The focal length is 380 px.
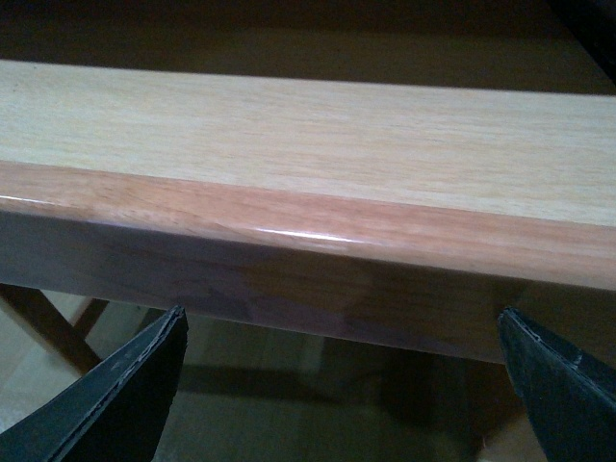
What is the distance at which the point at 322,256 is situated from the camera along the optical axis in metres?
0.100

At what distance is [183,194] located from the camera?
109 millimetres

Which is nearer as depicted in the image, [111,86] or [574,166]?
[574,166]

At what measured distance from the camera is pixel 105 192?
0.111 metres

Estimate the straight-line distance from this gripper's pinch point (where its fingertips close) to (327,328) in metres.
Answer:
0.026

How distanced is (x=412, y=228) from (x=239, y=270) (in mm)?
50

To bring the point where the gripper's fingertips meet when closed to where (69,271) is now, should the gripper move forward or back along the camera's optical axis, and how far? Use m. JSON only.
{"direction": "forward", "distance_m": 0.030}

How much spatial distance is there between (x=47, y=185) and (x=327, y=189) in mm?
91

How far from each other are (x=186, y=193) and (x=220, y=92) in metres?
0.108

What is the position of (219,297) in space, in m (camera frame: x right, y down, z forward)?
(-0.029, 0.020, 0.124)

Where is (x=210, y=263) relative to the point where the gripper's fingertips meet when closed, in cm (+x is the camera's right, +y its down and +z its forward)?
(-3.6, -1.5, 1.0)

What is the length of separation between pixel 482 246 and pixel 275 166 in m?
0.088

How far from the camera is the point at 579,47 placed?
0.737 feet

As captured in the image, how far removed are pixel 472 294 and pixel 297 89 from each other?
0.467 feet

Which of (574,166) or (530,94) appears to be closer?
(574,166)

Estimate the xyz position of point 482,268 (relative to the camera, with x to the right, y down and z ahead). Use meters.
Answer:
(0.043, 0.008, 0.093)

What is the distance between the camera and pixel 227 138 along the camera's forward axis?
17.0 centimetres

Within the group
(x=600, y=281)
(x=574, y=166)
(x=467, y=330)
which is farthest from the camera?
(x=574, y=166)

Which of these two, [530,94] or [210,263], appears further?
[530,94]

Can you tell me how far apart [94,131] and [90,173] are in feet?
0.240

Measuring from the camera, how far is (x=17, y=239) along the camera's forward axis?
0.122m

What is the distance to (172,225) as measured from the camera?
0.341 ft

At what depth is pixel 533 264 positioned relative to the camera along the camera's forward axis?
3.63 inches

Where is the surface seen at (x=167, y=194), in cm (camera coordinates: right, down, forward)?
(-4.0, -1.2, 10.9)

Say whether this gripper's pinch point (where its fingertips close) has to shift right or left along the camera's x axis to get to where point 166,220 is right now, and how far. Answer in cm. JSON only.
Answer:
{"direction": "left", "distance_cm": 4.7}

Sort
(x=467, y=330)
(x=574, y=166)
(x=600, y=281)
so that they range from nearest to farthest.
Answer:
1. (x=600, y=281)
2. (x=467, y=330)
3. (x=574, y=166)

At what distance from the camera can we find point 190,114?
0.604ft
